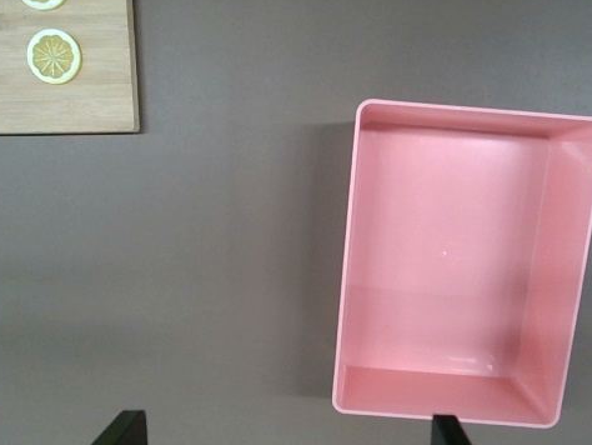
The camera sees the point at column 101, row 11 at a depth of 557 millimeters.
A string stretched from the point at column 322, row 113 to the point at column 276, row 215 would measure 131 millimeters.
Along the camera's viewing axis, the point at column 175, row 401 is 619 millimeters out.
The camera sees the point at column 276, row 215 at a depth of 583 millimeters.
